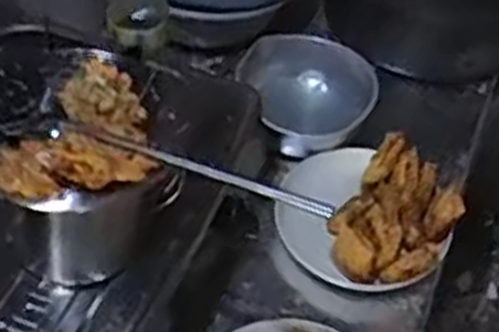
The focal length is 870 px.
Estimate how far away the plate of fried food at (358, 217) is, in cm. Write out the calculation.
Edge pixels: (274, 213), (464, 213)
Physical size: about 23.7 cm
Apparent size = 464 - 274 = 190 px
Distance = focal length * physical size / apparent size = 870 * 23.7 / 190 = 108.5 cm
